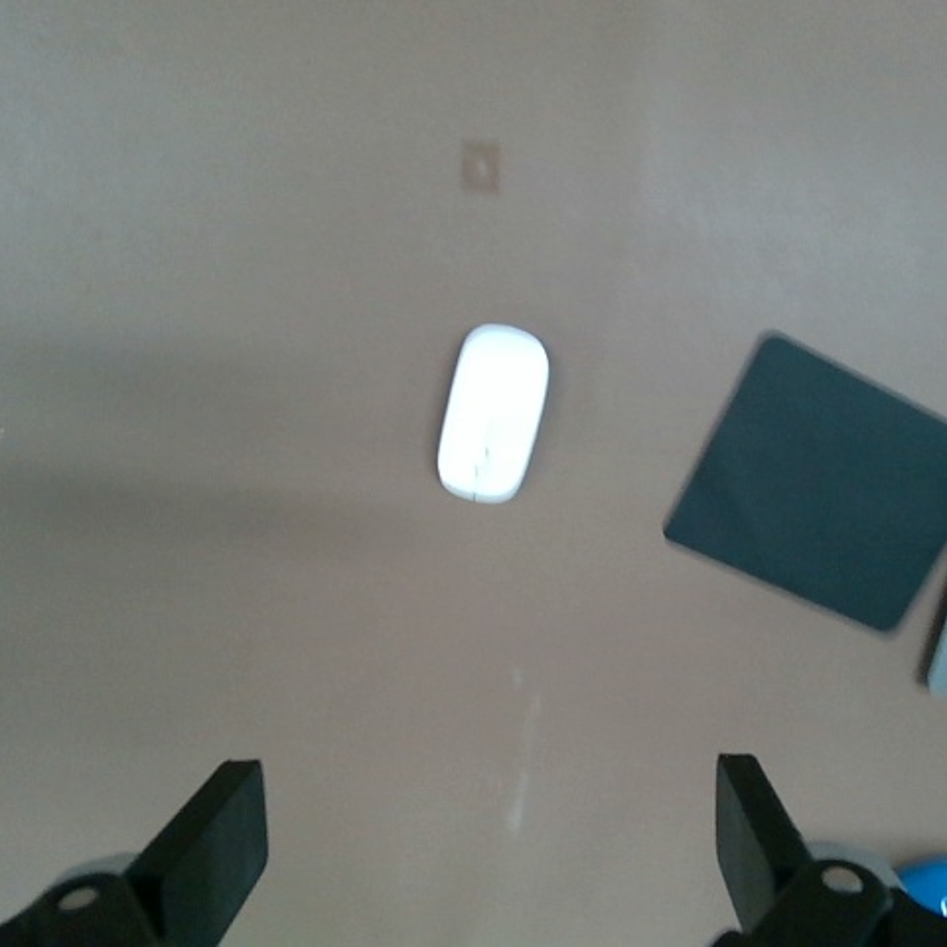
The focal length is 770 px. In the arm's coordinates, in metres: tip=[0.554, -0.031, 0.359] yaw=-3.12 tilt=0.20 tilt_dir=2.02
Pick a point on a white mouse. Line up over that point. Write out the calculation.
White mouse: at (494, 409)
Where the gripper would land: (480, 438)
Error right in the image: about 0.009 m
Error up in the image: about 0.018 m
Image right, in the arm's axes = (cos(yaw), sin(yaw)) = (cos(-3.12), sin(-3.12)) = (-1.000, -0.022)
Image up, in the arm's axes = (-sin(yaw), cos(yaw)) = (0.022, -1.000)
Move = error right * image right + error up * image up = 0.009 * (-1.000, -0.022) + 0.018 * (0.022, -1.000) = (-0.009, -0.018) m
New position = tip + move = (0.554, -0.031) + (-0.009, -0.018) = (0.545, -0.049) m
Length of the move = sqrt((-0.009)^2 + (-0.018)^2) = 0.02012 m
Lined up before the move (within 0.02 m)? 0.02012 >= 0.02, so no
